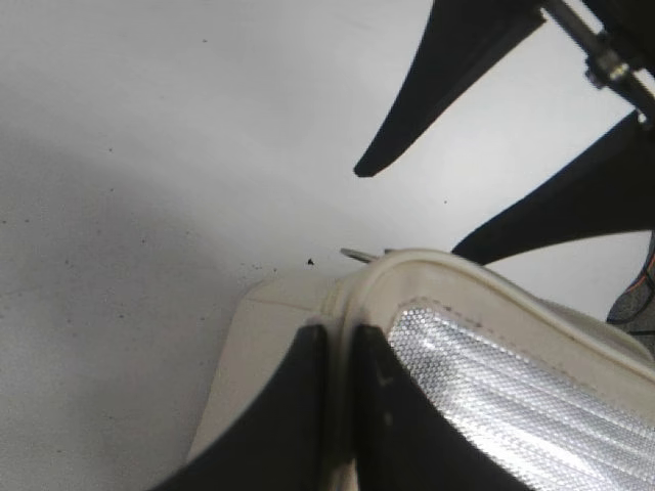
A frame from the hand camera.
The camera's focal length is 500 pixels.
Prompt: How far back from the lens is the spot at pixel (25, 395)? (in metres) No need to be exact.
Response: Around 0.23 m.

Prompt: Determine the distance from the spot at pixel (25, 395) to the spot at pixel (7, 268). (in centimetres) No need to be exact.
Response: ~6 cm

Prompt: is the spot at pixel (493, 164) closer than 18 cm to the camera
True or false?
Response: false

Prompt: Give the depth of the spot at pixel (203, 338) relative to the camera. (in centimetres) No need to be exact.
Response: About 25 cm.

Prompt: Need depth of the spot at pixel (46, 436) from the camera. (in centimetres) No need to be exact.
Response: Roughly 23 cm from the viewpoint.

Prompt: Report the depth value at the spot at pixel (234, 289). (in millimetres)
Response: Estimated at 258 mm.

